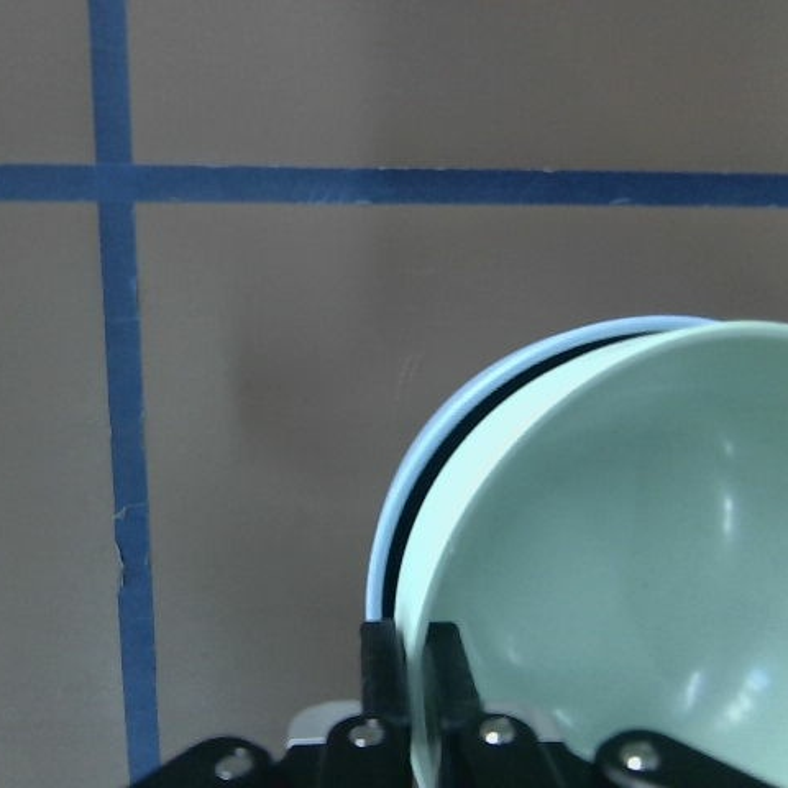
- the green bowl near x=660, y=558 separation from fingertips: 0.073 m
